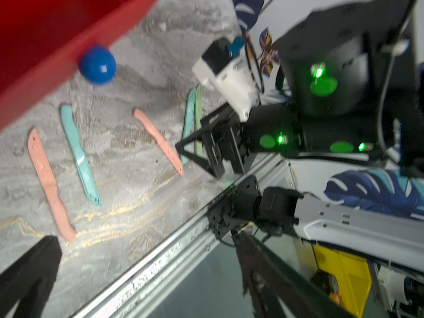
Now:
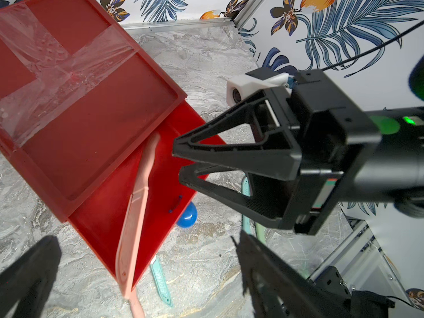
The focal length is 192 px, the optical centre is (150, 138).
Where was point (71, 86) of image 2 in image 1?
out of view
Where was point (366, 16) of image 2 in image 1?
out of view
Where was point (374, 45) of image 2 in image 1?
out of view
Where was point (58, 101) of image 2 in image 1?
out of view
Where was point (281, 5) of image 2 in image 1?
out of view
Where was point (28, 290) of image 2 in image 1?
on the gripper
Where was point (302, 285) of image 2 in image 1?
on the gripper
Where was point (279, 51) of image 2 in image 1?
out of view
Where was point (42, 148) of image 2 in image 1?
out of view
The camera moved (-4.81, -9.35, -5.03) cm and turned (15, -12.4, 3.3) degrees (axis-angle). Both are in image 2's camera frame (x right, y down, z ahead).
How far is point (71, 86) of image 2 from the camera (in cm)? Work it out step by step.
In image 1: out of view, so can't triangulate
Estimated depth: about 20.2 cm
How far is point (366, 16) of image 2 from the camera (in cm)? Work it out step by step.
In image 1: out of view, so can't triangulate
Estimated depth: about 46.1 cm
